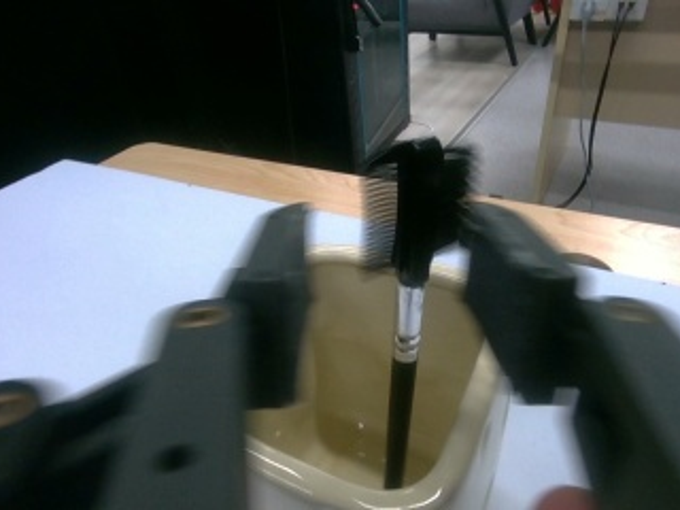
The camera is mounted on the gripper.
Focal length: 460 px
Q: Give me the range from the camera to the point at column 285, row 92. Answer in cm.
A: 134.7 cm
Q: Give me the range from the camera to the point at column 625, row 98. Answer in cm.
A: 124.0 cm
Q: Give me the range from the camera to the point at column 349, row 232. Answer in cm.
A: 36.3 cm
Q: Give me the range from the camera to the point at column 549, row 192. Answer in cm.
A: 167.4 cm
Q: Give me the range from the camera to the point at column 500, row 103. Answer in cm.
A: 240.9 cm
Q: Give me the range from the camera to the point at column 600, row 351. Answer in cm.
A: 6.6 cm
